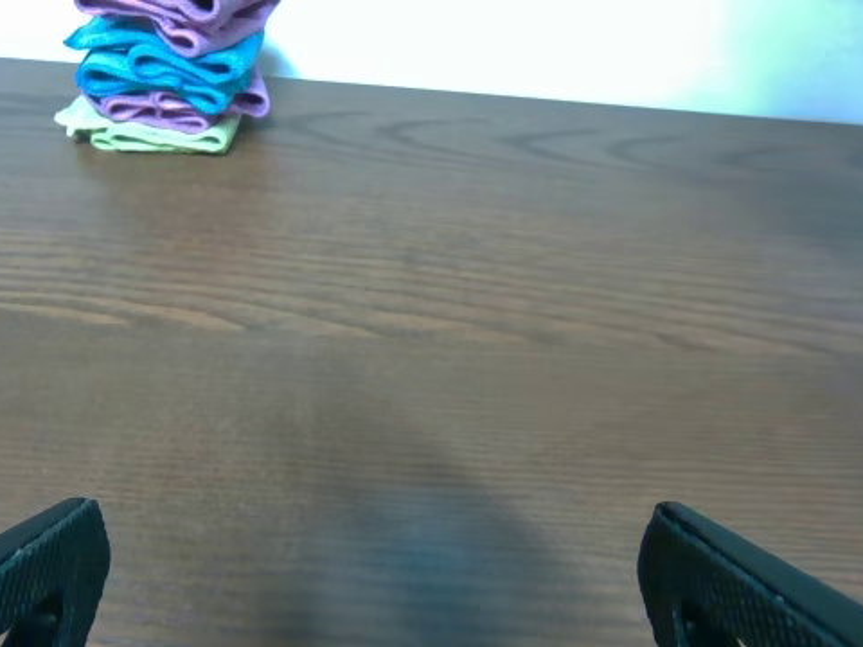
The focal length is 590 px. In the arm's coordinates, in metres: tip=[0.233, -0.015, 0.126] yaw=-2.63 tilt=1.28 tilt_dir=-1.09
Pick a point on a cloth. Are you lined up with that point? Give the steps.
Cloth: pixel (135, 137)
Where the gripper would land, going straight down: below the picture
Offset right in the picture ≈ -0.164 m
Offset up in the picture ≈ 0.368 m
Picture right, in the arm's axes = (cos(yaw), sin(yaw)) = (cos(-2.63), sin(-2.63)) = (-0.872, -0.490)
Picture up, in the arm's axes = (-sin(yaw), cos(yaw)) = (0.490, -0.872)
Move = offset right × picture right + offset up × picture up = -0.164 × (-0.872, -0.490) + 0.368 × (0.490, -0.872) = (0.323, -0.241) m
Target = tip + move = (0.233, -0.015) + (0.323, -0.241) = (0.556, -0.256) m
Length of the move = √(0.323² + (-0.241)²) = 0.403 m
Lined up (within 0.02 m)? 0.403 ≥ 0.02, so no
